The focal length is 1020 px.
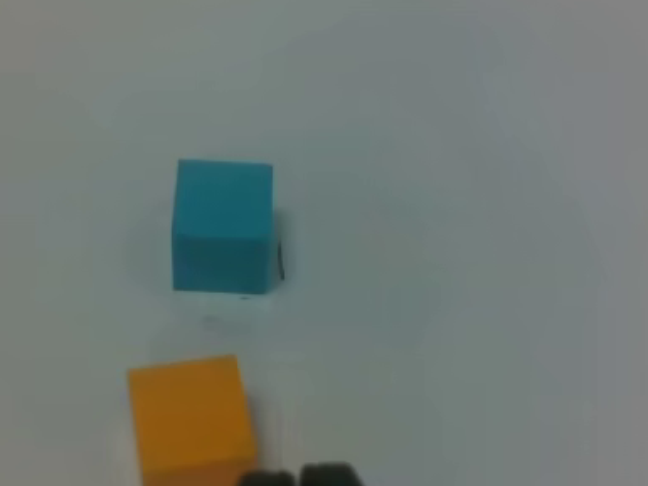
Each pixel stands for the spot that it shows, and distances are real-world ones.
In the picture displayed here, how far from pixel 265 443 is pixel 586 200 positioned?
201 millimetres

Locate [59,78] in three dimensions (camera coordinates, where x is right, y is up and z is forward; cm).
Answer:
(-13.2, 8.3, 50.8)

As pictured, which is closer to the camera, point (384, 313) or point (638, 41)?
point (384, 313)

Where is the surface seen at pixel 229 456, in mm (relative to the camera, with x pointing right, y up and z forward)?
(-33, -74, 354)

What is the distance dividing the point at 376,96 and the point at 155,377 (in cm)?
21.7

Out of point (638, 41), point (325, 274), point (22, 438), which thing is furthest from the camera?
point (638, 41)

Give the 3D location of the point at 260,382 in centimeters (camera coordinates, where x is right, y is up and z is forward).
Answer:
(-2.6, -5.7, 41.7)

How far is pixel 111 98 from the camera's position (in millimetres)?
504

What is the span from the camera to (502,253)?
1.547 ft

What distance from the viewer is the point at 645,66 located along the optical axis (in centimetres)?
55.9

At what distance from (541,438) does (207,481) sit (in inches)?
5.45

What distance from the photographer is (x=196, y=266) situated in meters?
0.425

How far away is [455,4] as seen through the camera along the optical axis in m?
0.575

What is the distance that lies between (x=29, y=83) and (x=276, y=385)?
0.678 ft

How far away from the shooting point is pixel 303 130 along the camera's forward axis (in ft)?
1.658

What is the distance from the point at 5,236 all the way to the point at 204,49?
0.152m

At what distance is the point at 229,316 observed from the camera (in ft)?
1.426

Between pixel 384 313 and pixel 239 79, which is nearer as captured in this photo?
pixel 384 313

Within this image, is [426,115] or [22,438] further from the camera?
[426,115]

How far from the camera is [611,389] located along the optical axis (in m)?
0.434

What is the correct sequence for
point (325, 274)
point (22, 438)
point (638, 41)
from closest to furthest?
point (22, 438)
point (325, 274)
point (638, 41)

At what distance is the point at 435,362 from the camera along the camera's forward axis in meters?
0.432

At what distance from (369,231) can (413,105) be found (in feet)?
0.284
